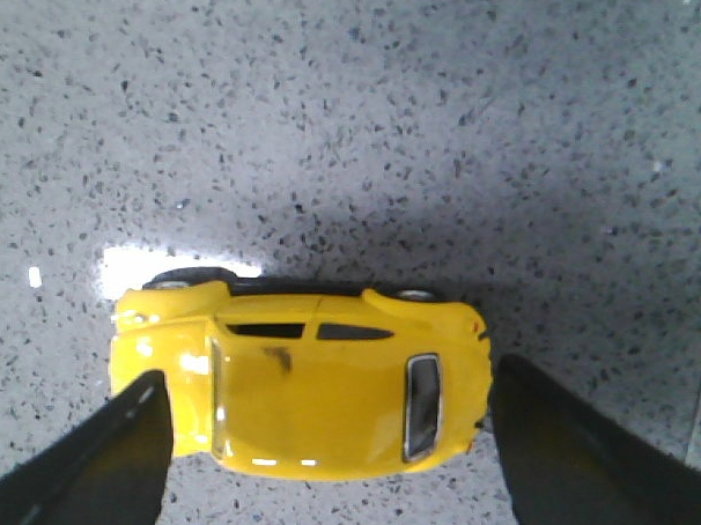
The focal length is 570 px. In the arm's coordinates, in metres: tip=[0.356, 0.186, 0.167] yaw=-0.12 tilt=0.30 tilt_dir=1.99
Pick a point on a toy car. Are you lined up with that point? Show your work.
Toy car: at (299, 379)
Spot straight below the gripper: (352, 379)
Offset right in the picture ≈ -0.013 m
Offset up in the picture ≈ -0.001 m
Picture right, in the arm's axes = (cos(yaw), sin(yaw)) = (cos(-0.12), sin(-0.12)) = (0.993, -0.120)
Picture up, in the arm's axes = (-sin(yaw), cos(yaw)) = (0.120, 0.993)
Move = offset right × picture right + offset up × picture up = -0.013 × (0.993, -0.120) + (-0.001) × (0.120, 0.993) = (-0.013, 0.001) m
Target = tip + move = (0.356, 0.186) + (-0.013, 0.001) = (0.343, 0.187) m
Distance to move = √((-0.013)² + 0.001²) = 0.013 m
Lined up (within 0.02 m)? 0.013 < 0.02, so yes
